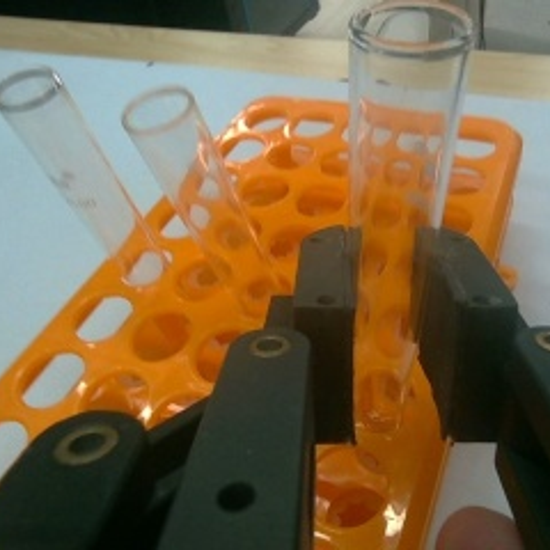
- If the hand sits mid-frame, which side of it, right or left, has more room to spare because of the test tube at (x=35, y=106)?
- Right
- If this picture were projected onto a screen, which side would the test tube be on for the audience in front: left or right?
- Left
